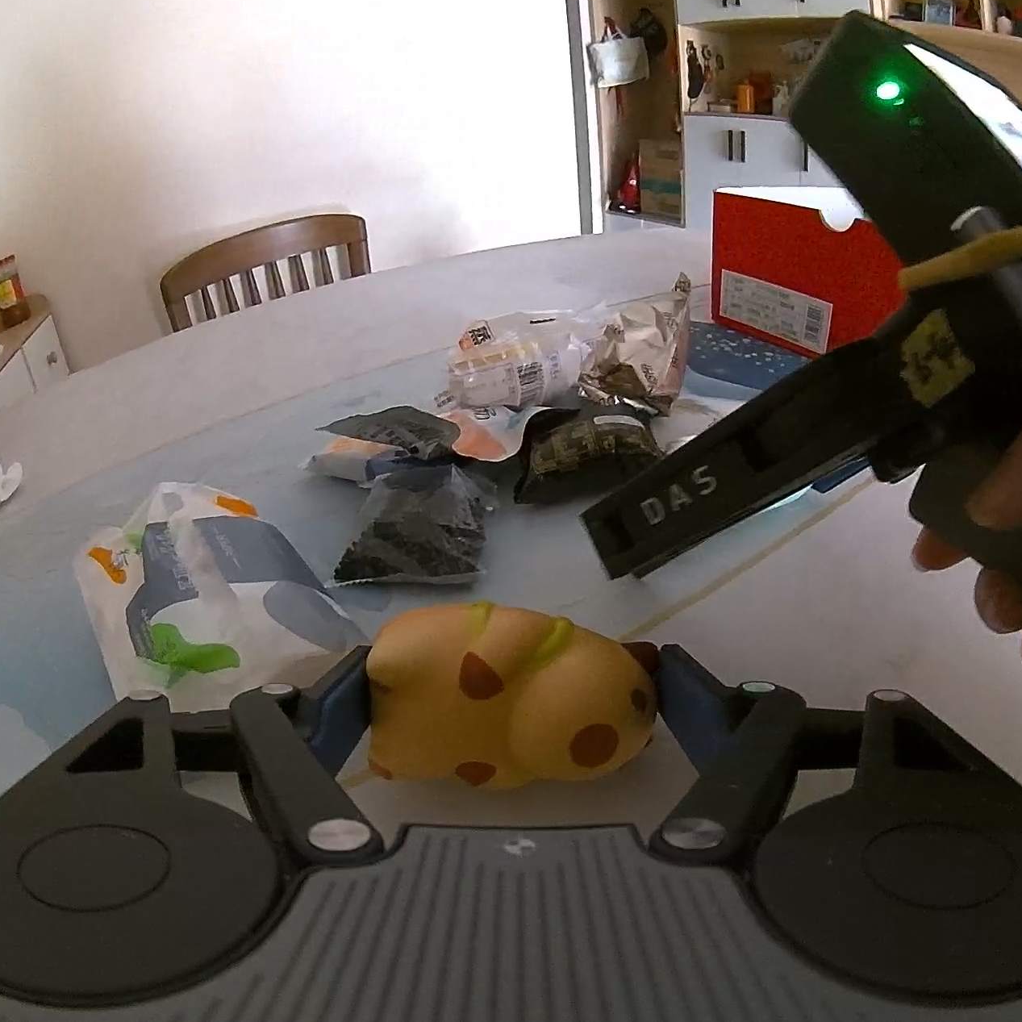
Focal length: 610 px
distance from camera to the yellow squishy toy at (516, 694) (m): 0.120
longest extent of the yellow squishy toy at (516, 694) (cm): 6.1
